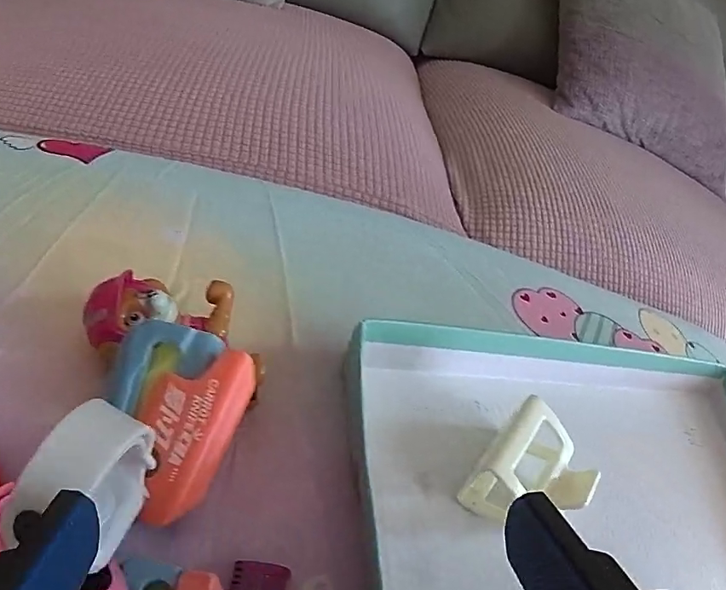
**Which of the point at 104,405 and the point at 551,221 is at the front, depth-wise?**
The point at 104,405

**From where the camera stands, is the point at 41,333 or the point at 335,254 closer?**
The point at 41,333

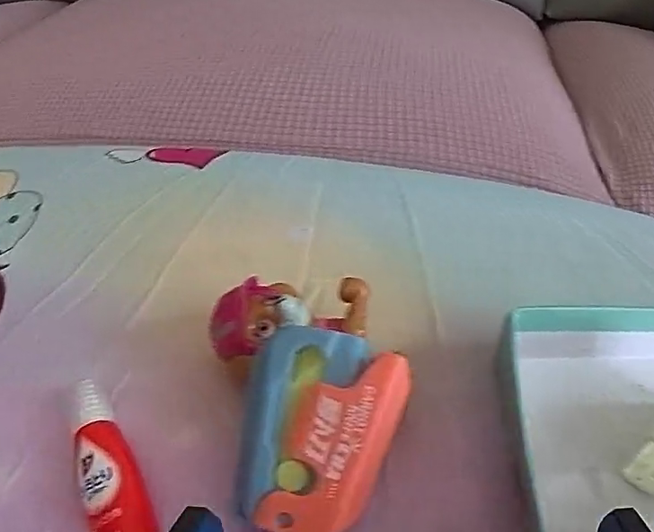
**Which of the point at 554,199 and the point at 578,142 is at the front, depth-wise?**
The point at 554,199

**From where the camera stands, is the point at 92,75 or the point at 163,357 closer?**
The point at 163,357

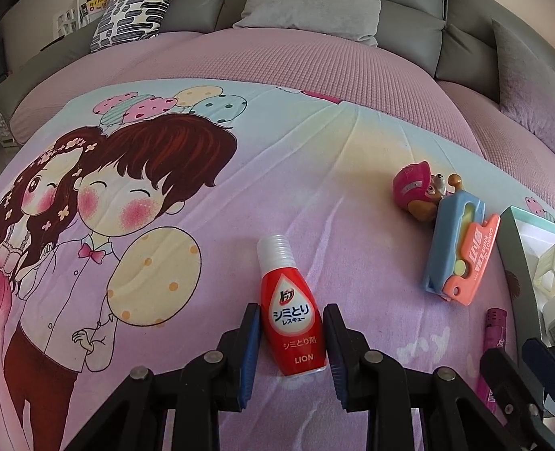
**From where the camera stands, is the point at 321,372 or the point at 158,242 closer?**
The point at 321,372

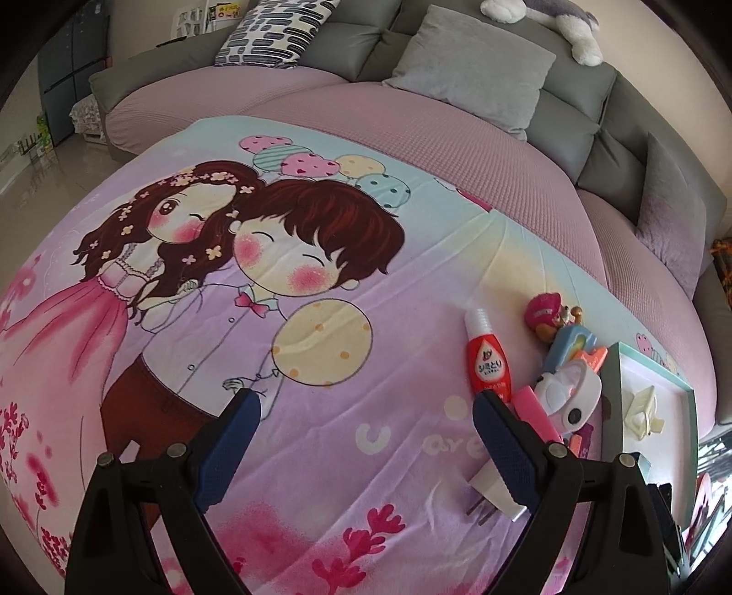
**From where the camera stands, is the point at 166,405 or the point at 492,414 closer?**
The point at 492,414

